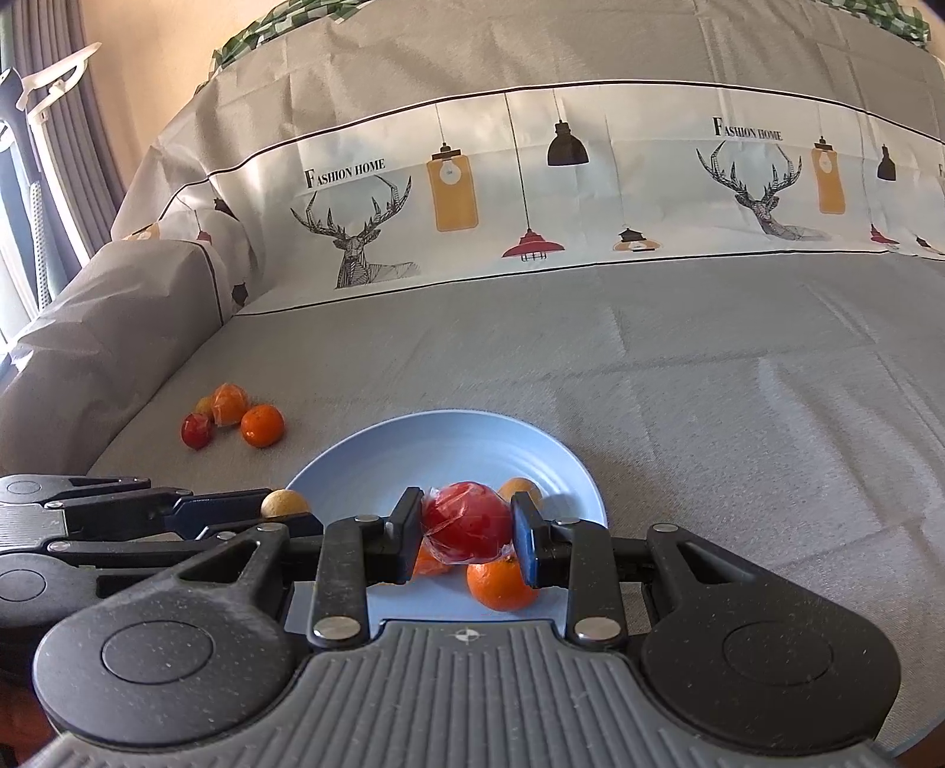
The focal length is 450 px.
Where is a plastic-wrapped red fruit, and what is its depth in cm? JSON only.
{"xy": [466, 520], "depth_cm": 12.6}
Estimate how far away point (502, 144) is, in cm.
54.2
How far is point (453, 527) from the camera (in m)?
0.126
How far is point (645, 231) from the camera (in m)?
0.537
